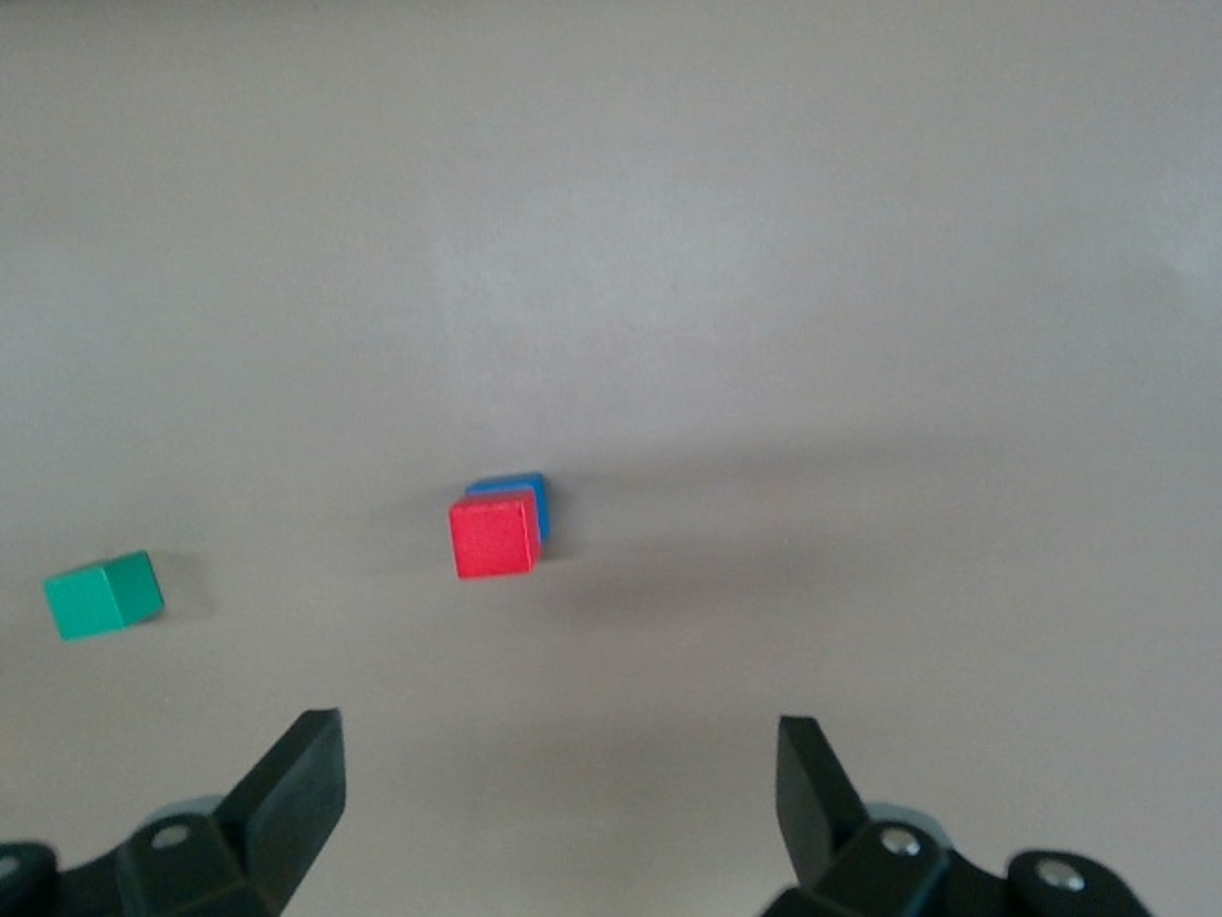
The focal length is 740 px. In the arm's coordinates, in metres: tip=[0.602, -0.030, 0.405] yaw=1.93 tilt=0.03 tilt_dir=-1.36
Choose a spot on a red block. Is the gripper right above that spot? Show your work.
Red block: pixel (493, 526)
Where the gripper would land: (612, 480)
Error right in the image ≈ -0.074 m
Error up in the image ≈ -0.016 m
Image right, in the arm's axes = (cos(yaw), sin(yaw)) = (cos(1.93), sin(1.93)) = (-0.352, 0.936)
Image up, in the arm's axes = (-sin(yaw), cos(yaw)) = (-0.936, -0.352)
Move = error right · image right + error up · image up = -0.074 · (-0.352, 0.936) + (-0.016) · (-0.936, -0.352) = (0.041, -0.064) m
Goal = tip + move = (0.602, -0.030) + (0.041, -0.064) = (0.643, -0.094) m
Length of the move = √(0.041² + (-0.064)²) = 0.076 m
Lined up (within 0.02 m)? 0.076 ≥ 0.02, so no
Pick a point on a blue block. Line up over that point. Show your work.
Blue block: pixel (516, 482)
Where the gripper would land: (612, 480)
Error right in the image ≈ -0.068 m
Error up in the image ≈ 0.004 m
Image right, in the arm's axes = (cos(yaw), sin(yaw)) = (cos(1.93), sin(1.93)) = (-0.352, 0.936)
Image up, in the arm's axes = (-sin(yaw), cos(yaw)) = (-0.936, -0.352)
Move = error right · image right + error up · image up = -0.068 · (-0.352, 0.936) + 0.004 · (-0.936, -0.352) = (0.020, -0.065) m
Goal = tip + move = (0.602, -0.030) + (0.020, -0.065) = (0.622, -0.095) m
Length of the move = √(0.020² + (-0.065)²) = 0.068 m
Lined up to begin with (within 0.02 m)? 0.068 ≥ 0.02, so no
